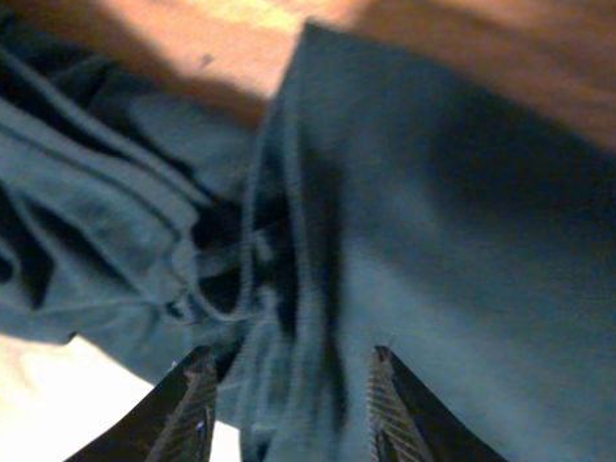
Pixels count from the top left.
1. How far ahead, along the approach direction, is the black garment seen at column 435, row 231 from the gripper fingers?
63 mm
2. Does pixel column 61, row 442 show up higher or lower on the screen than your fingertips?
lower
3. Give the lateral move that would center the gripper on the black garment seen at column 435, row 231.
right: 49 mm
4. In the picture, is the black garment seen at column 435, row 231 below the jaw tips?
no
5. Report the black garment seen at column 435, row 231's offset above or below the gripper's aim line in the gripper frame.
up: 7 mm
